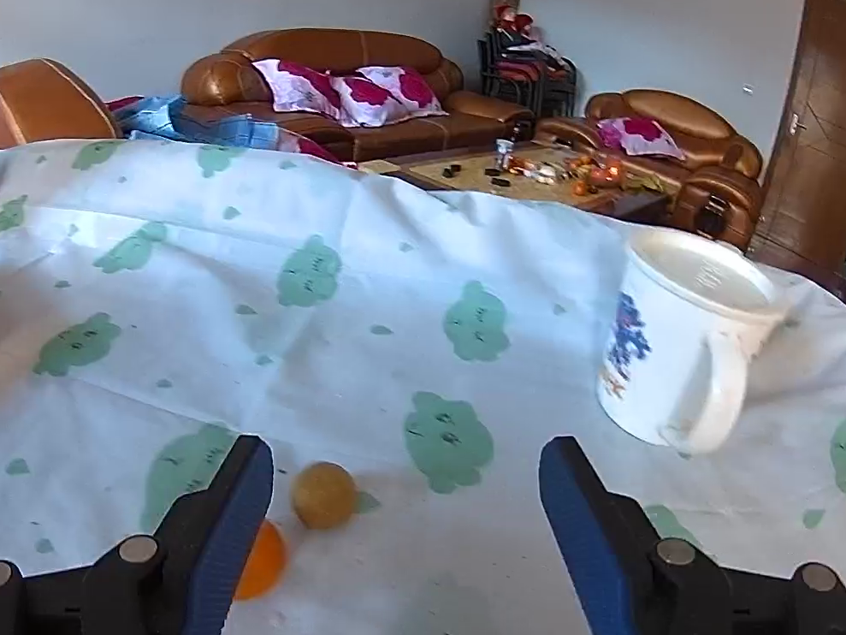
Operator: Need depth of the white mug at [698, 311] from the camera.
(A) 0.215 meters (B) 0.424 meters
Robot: A
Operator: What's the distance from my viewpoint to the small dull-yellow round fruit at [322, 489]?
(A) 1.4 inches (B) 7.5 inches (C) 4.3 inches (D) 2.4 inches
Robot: B
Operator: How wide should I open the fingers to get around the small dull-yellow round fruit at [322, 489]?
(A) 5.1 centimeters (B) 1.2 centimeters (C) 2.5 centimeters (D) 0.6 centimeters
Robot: C
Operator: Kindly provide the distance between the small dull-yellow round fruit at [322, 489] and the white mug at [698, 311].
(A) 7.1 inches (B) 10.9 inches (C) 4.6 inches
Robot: A
